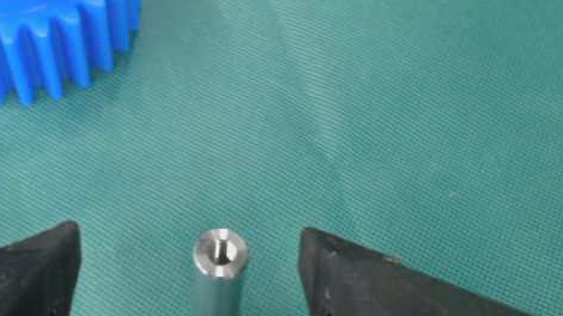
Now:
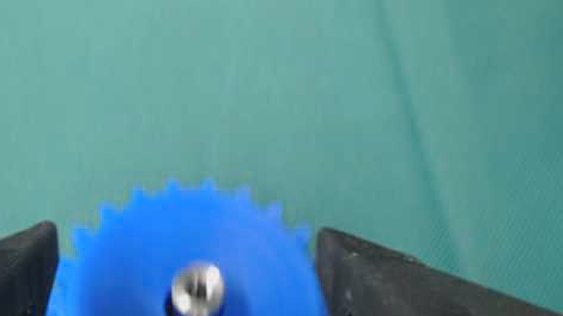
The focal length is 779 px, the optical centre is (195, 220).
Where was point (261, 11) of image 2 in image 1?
out of view
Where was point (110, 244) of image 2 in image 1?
out of view
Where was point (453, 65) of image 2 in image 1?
out of view
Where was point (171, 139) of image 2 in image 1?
out of view
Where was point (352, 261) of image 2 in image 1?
on the gripper
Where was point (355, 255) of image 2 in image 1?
on the gripper
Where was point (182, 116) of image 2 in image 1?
out of view
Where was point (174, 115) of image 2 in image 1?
out of view
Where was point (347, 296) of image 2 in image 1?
on the gripper
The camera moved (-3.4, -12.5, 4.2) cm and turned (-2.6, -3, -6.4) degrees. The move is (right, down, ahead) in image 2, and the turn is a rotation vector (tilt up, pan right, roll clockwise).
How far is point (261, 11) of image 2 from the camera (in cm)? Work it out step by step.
Match in image 1: out of view, so can't triangulate
Estimated depth ≈ 26.9 cm
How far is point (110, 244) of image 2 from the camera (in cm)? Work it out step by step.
Match in image 1: out of view, so can't triangulate
Estimated depth ≈ 18.4 cm
